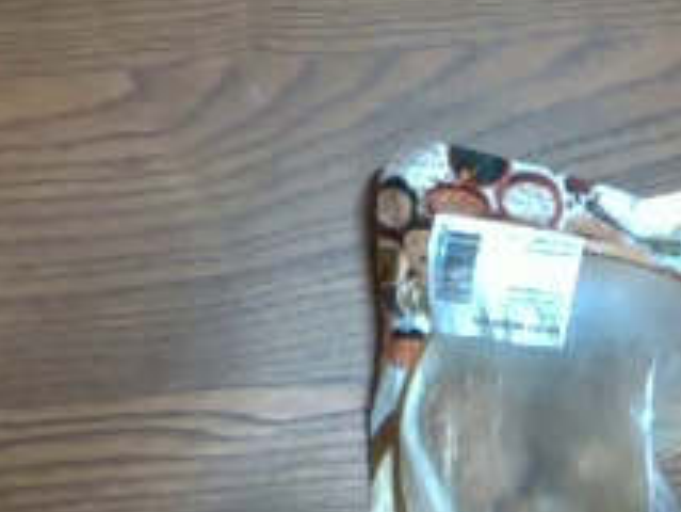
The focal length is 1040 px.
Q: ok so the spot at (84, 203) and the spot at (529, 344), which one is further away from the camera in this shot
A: The spot at (84, 203)
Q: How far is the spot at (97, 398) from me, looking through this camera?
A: About 366 millimetres
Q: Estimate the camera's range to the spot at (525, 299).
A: About 325 millimetres
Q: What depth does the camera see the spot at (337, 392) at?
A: About 374 millimetres
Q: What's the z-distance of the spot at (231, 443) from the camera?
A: About 367 millimetres
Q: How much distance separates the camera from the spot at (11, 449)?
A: About 360 millimetres
